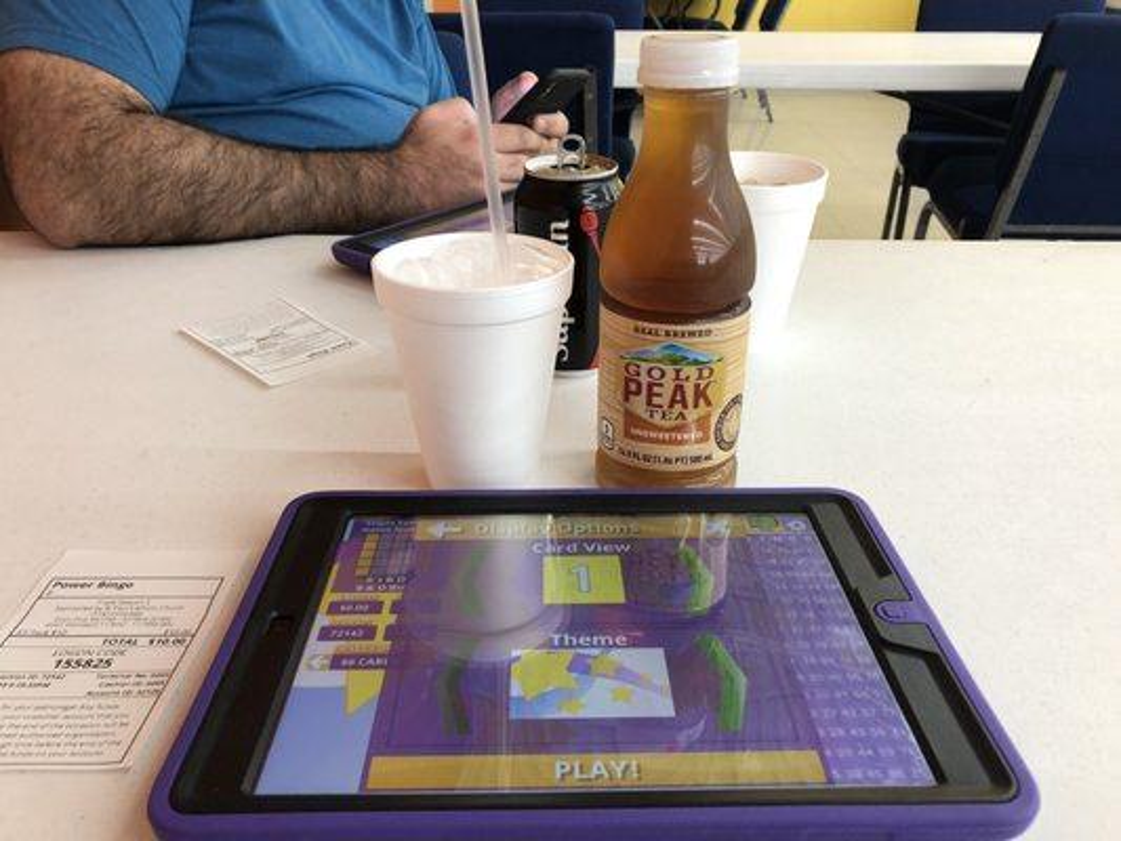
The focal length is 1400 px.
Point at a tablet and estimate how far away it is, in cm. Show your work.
Pixel: (413, 230)
Edges: (333, 255), (512, 202)
Size in the image = √((512 − 333)² + (255 − 202)²) = 187 px
Actual size ≈ 13.2 cm
Depth = focal length × actual size ÷ size in the image = 1400 × 13.2 ÷ 187 = 98.8 cm
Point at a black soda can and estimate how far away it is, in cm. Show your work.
Pixel: (573, 226)
Edges: (564, 139), (583, 373)
Size in the image = √((583 − 564)² + (373 − 139)²) = 235 px
Actual size ≈ 12.4 cm
Depth = focal length × actual size ÷ size in the image = 1400 × 12.4 ÷ 235 = 73.9 cm
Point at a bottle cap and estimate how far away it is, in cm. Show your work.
Pixel: (690, 62)
Edges: (640, 62), (739, 62)
Size in the image = 739 − 640 = 99 px
Actual size ≈ 4.2 cm
Depth = focal length × actual size ÷ size in the image = 1400 × 4.2 ÷ 99 = 59.4 cm
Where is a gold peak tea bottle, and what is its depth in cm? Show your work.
Pixel: (676, 282)
Edges: (663, 484), (693, 34)
Size in the image = √((693 − 663)² + (484 − 34)²) = 451 px
Actual size ≈ 20.4 cm
Depth = focal length × actual size ÷ size in the image = 1400 × 20.4 ÷ 451 = 63.3 cm
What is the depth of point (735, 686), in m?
0.549
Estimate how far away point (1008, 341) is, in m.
0.854
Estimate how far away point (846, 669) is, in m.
0.556
